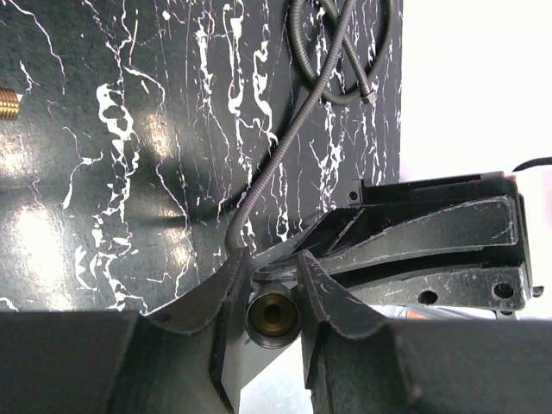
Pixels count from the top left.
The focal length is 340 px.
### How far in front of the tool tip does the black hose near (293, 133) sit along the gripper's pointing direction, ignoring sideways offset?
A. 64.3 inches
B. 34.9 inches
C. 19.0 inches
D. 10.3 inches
D

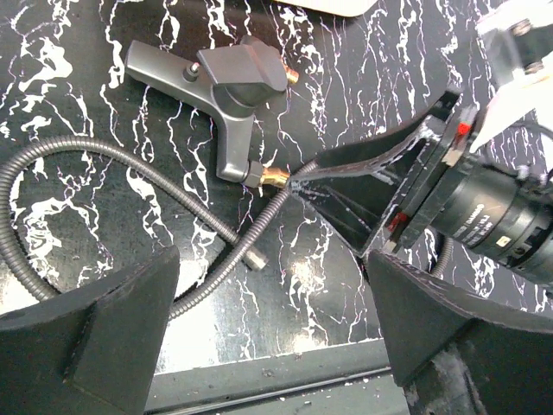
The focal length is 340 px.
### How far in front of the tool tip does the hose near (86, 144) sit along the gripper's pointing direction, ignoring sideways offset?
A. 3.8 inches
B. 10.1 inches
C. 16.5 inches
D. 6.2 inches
D

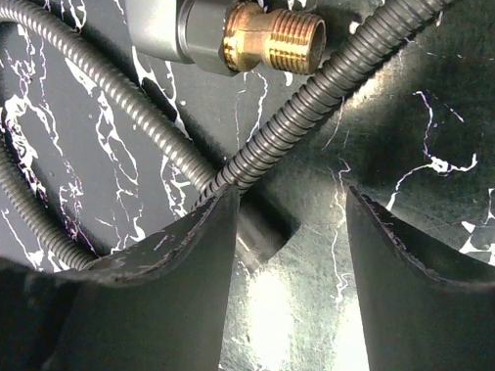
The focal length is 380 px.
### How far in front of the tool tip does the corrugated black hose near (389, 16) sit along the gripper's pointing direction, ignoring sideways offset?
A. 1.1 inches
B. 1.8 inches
A

